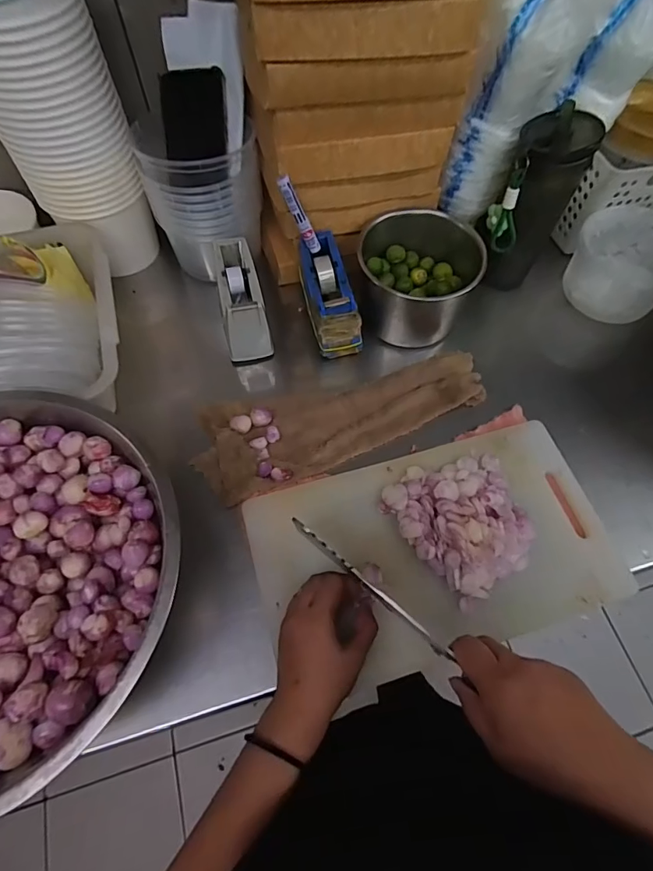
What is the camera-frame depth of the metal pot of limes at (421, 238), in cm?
60.2
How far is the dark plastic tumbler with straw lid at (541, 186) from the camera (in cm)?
57.4
